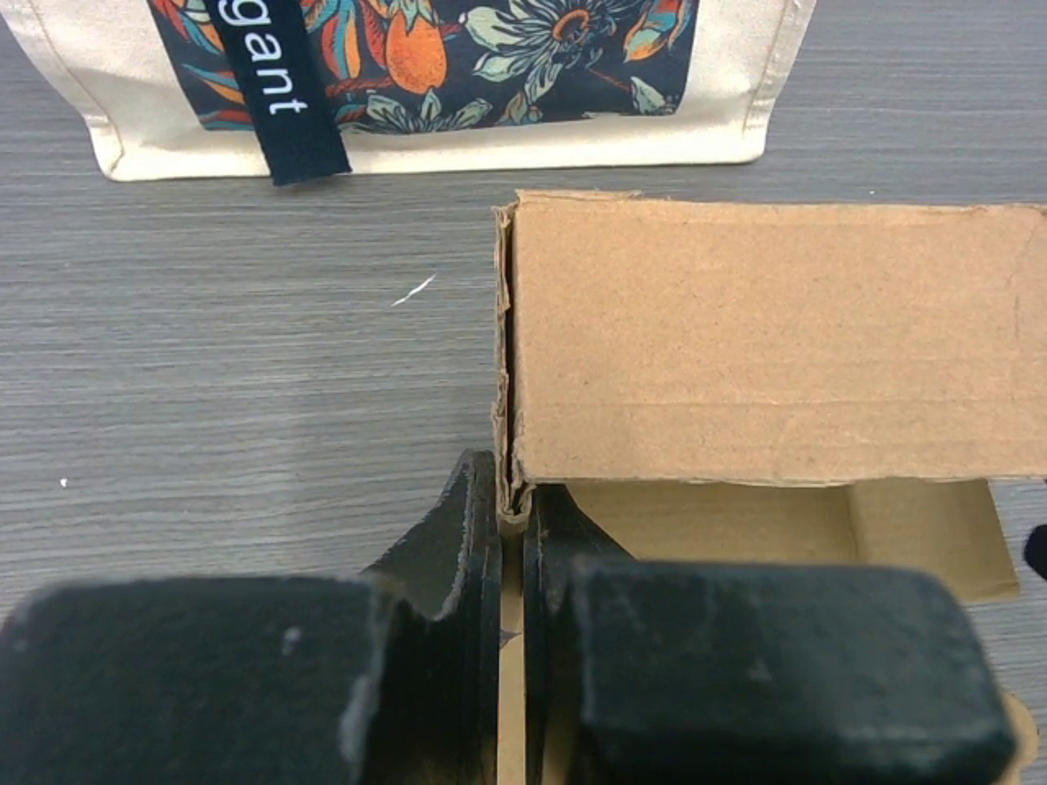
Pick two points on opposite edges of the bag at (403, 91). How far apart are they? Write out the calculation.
Physical size ~ 33.5 cm
Opposite edges: (61, 91), (777, 91)
Apparent size = 777 - 61 = 716 px
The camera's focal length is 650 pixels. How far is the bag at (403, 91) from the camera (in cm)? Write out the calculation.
Distance = focal length * physical size / apparent size = 650 * 33.5 / 716 = 30.4 cm
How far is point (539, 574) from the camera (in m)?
0.080
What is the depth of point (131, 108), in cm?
28.5
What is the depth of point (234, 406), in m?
0.264
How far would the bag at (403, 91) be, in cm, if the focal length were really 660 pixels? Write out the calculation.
Distance = focal length * physical size / apparent size = 660 * 33.5 / 716 = 30.9 cm
